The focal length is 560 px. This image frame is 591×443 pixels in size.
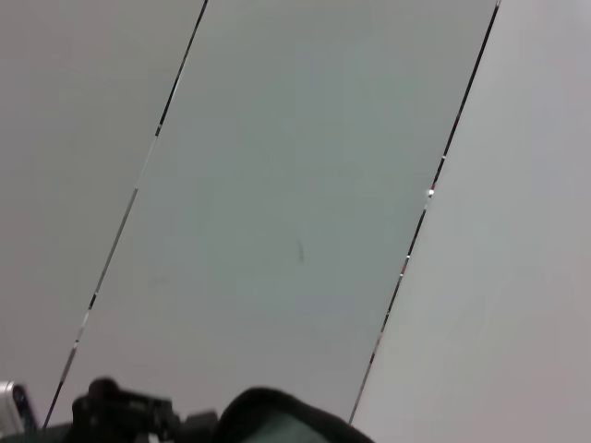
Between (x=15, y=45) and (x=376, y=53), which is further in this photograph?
(x=376, y=53)

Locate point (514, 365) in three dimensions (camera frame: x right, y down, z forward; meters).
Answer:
(0.237, 0.159, 0.628)

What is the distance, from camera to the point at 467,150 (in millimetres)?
808

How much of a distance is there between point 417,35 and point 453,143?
6.54 inches

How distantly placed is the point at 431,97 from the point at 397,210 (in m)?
0.176

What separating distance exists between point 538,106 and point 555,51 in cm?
7.6

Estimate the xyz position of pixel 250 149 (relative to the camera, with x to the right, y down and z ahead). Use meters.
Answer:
(-0.068, -0.098, 0.750)

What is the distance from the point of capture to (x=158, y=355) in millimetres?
739

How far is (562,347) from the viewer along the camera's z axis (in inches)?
23.20

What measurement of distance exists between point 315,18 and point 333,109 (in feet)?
0.403

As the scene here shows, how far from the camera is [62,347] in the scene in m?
0.704

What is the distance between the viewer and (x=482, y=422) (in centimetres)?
64.2

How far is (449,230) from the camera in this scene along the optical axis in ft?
2.586

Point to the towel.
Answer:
(278, 421)

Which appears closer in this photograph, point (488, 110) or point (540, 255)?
point (540, 255)

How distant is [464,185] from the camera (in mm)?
793

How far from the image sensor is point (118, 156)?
693 mm
